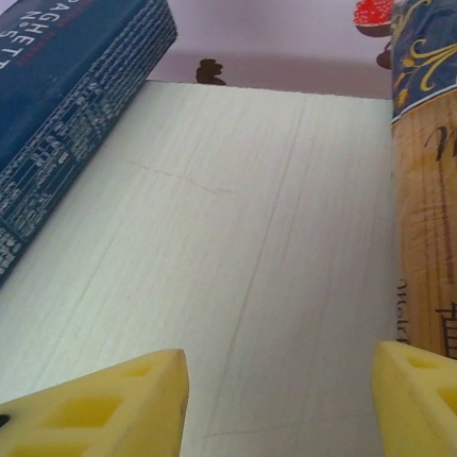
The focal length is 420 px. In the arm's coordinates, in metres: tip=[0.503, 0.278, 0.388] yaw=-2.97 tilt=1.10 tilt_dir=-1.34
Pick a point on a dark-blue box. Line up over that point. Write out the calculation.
Dark-blue box: pixel (27, 101)
Spot straight below the gripper: (291, 392)
Gap right in the image ≈ -0.088 m
Gap up in the image ≈ 0.092 m
Image right, in the arm's axes = (cos(yaw), sin(yaw)) = (cos(-2.97), sin(-2.97)) = (-0.985, -0.171)
Image up, in the arm's axes = (-sin(yaw), cos(yaw)) = (0.171, -0.985)
Move = gap right * image right + gap up * image up = -0.088 * (-0.985, -0.171) + 0.092 * (0.171, -0.985) = (0.102, -0.076) m
New position = tip + move = (0.503, 0.278) + (0.102, -0.076) = (0.605, 0.202) m
Distance to move = sqrt(0.102^2 + (-0.076)^2) = 0.127 m
Already lined up (within 0.02 m)? 0.127 >= 0.02, so no
